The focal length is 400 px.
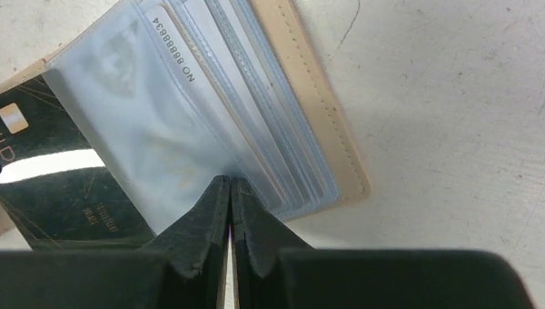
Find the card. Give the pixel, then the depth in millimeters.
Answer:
[37,192], 161 millimeters

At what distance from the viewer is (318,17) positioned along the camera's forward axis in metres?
0.136

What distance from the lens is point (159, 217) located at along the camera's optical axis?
0.533 ft

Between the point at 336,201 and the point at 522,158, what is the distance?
2.59 inches

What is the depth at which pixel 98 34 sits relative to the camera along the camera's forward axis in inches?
5.32

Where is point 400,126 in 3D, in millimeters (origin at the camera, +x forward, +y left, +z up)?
(146, -46, 10)

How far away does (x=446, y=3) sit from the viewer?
0.129 m

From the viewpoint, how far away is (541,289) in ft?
0.529

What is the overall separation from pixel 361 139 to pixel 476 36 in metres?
0.050

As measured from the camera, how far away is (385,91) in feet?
0.467

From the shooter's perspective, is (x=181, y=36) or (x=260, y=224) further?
(x=181, y=36)

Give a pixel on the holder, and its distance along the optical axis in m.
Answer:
(310, 92), 0.142 m

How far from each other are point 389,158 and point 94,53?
0.116 metres

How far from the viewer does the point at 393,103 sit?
14.4 centimetres

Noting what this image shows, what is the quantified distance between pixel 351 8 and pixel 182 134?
7.5 cm

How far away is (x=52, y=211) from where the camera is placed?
164 mm

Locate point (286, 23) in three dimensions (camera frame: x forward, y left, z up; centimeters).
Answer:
(13.6, -0.5, 4.6)

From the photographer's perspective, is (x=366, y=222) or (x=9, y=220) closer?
(x=366, y=222)

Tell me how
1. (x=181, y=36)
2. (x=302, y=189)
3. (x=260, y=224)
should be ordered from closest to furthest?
1. (x=260, y=224)
2. (x=181, y=36)
3. (x=302, y=189)
